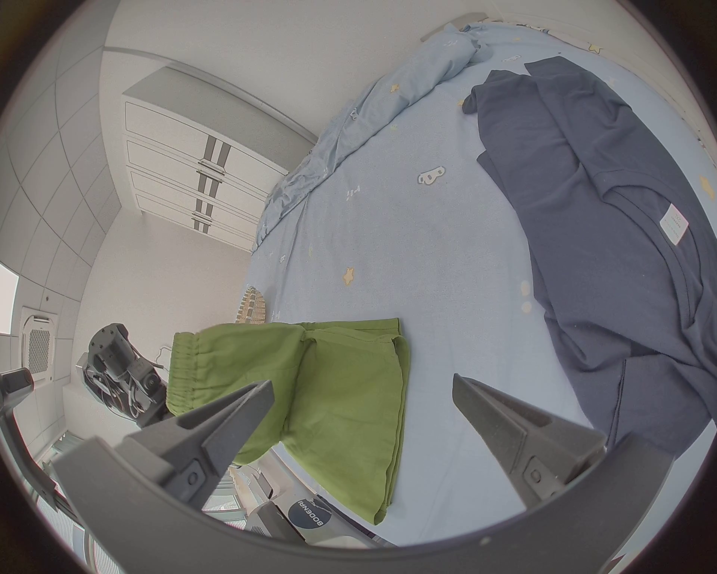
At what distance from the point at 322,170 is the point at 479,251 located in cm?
66.9

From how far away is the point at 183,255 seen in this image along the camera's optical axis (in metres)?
2.049

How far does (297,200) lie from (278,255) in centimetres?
27.3

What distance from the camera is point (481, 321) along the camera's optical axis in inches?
7.10

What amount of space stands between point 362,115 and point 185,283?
3062 mm

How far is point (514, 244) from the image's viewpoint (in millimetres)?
173

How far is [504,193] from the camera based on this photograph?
190 mm

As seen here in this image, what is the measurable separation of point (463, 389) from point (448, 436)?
0.144 meters

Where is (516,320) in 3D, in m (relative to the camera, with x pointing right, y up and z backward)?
(0.154, -0.031, -0.154)

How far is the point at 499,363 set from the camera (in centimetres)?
15.4

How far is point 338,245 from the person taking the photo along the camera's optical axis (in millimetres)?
439

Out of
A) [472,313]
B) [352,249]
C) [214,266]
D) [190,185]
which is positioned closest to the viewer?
[472,313]

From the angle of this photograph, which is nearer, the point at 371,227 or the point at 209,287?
the point at 371,227

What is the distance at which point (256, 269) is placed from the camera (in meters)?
1.057

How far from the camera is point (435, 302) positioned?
22.7 centimetres

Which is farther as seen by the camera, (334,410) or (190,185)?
(190,185)

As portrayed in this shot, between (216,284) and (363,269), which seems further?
(216,284)

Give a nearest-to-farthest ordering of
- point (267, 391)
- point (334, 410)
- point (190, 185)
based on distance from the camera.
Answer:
point (267, 391)
point (334, 410)
point (190, 185)

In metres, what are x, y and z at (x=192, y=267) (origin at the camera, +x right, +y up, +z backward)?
(-2.296, 0.291, -2.188)

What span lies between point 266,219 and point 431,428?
3.949 ft

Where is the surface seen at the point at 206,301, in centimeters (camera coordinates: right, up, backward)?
(-229.8, -21.0, -247.8)

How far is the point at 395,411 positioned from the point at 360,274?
226mm

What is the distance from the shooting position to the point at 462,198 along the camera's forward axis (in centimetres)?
23.6
